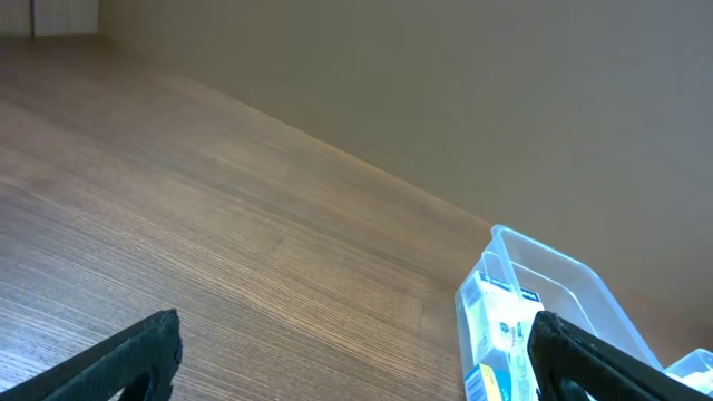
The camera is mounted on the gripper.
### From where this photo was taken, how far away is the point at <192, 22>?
0.570 m

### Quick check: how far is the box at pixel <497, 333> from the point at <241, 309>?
0.213 m

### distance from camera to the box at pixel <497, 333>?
0.302 m

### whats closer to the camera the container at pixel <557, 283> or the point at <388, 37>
The container at pixel <557, 283>

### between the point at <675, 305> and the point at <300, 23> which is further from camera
The point at <675, 305>

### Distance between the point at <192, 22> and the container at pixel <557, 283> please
0.636 m

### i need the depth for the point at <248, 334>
0.275 m

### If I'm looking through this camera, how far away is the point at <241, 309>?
0.291 m

